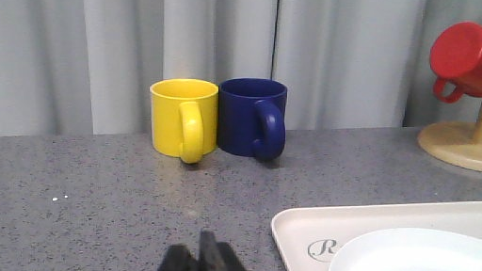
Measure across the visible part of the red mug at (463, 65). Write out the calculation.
Real span ≈ 7.9 cm
Endpoints: (463, 22), (463, 93)
Span in the image = 93 − 22 = 71 px
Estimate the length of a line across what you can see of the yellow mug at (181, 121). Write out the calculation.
Real span ≈ 8.5 cm
Endpoints: (152, 121), (216, 121)
Span in the image = 216 − 152 = 64 px
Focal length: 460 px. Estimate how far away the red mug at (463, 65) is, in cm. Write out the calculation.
Distance = focal length × real span ÷ span in the image = 460 × 7.9 ÷ 71 = 51.2 cm
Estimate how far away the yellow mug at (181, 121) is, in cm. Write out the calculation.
Distance = focal length × real span ÷ span in the image = 460 × 8.5 ÷ 64 = 61.1 cm
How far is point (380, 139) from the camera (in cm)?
65.9
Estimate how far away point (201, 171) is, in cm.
56.5
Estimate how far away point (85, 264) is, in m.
0.402
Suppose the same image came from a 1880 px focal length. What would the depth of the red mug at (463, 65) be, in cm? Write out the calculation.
Distance = focal length × real span ÷ span in the image = 1880 × 7.9 ÷ 71 = 209.2 cm
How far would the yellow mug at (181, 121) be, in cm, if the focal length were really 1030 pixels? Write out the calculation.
Distance = focal length × real span ÷ span in the image = 1030 × 8.5 ÷ 64 = 136.8 cm
